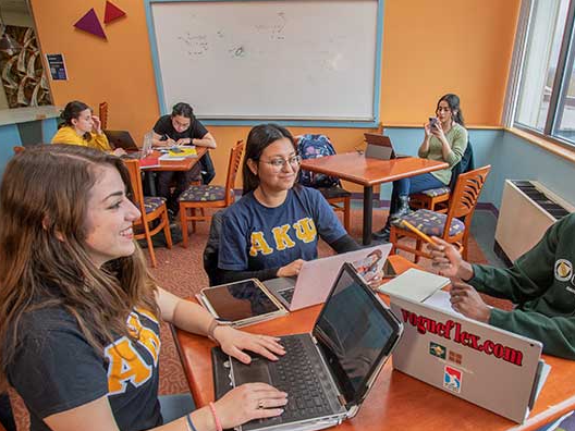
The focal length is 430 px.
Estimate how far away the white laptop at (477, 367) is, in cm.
86.0
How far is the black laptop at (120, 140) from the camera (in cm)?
466.8
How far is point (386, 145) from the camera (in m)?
3.694
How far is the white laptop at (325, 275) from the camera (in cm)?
122.0
